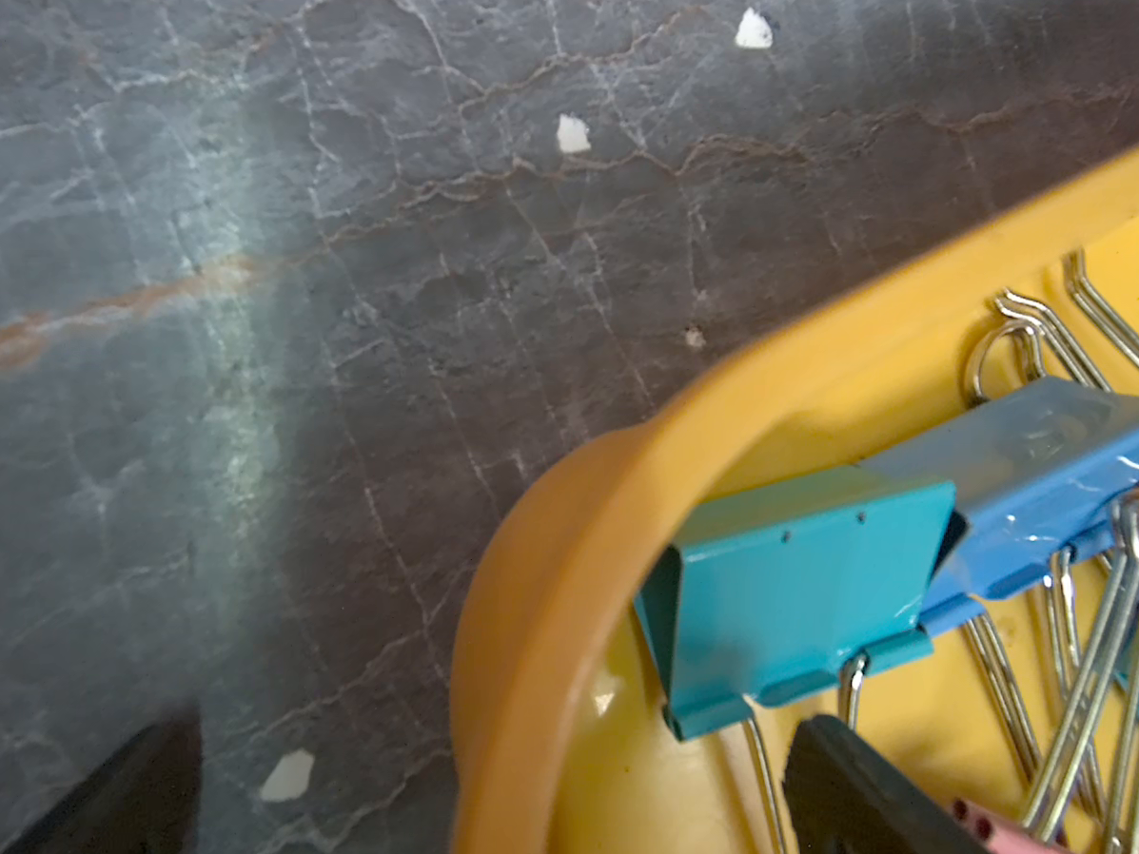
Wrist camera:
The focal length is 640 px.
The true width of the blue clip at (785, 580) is 51 millimeters.
